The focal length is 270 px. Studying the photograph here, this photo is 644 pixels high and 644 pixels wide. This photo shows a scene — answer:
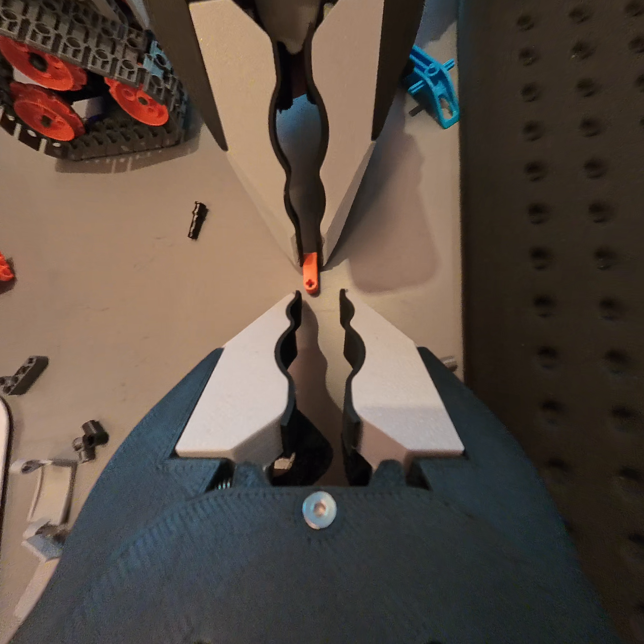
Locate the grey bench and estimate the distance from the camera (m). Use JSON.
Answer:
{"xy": [104, 296], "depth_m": 0.187}

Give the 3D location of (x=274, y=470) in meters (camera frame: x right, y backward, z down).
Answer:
(-0.025, -0.145, 0.079)

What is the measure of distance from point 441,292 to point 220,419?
0.125 metres

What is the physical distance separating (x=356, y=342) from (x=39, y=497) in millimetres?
220

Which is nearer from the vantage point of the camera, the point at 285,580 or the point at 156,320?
the point at 285,580

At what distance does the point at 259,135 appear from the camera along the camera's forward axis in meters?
0.109

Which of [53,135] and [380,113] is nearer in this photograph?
[380,113]

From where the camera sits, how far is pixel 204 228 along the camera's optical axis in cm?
18.2

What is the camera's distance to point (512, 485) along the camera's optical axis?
0.056 meters

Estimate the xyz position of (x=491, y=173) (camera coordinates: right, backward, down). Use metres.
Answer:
(0.084, -0.135, -0.074)

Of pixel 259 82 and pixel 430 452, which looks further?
pixel 259 82

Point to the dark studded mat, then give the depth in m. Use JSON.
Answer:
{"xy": [557, 278], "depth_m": 0.117}

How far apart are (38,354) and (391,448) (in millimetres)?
248

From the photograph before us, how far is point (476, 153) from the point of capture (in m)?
0.142

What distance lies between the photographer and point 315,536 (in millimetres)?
46

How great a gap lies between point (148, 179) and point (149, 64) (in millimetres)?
66

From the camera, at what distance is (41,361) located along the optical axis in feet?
0.595

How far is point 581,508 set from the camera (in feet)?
0.332

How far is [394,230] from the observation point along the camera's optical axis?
0.515 feet
